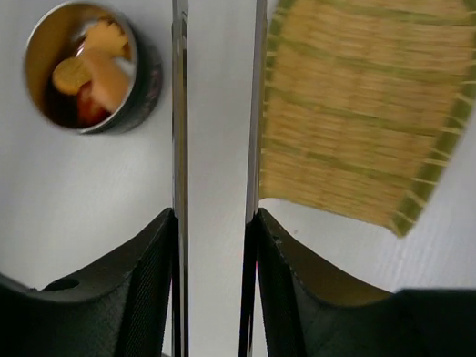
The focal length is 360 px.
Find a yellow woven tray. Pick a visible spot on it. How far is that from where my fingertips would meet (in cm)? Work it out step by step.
Where the fingertips would meet: at (213, 212), depth ~ 14.9 cm
Yellow woven tray: at (379, 40), depth ~ 30.3 cm
Ahead = object depth - fingertip depth = 30.3 - 14.9 = 15.4 cm
Right of the fingertips ~ 13.8 cm
Down from the fingertips ~ -12.6 cm
Total distance = sqrt(ahead**2 + right**2 + down**2) = sqrt(15.4**2 + 13.8**2 + (-12.6)**2) = 24.2 cm
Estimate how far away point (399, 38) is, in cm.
29.7
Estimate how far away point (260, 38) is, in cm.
33.6
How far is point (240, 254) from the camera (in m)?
0.35
